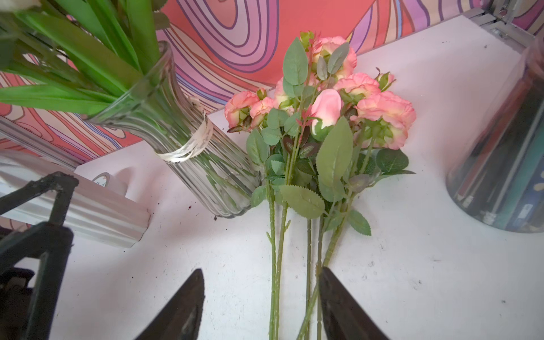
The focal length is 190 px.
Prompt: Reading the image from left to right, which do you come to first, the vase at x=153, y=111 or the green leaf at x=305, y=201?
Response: the vase

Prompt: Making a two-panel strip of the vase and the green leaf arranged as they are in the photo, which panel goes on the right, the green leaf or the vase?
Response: the green leaf

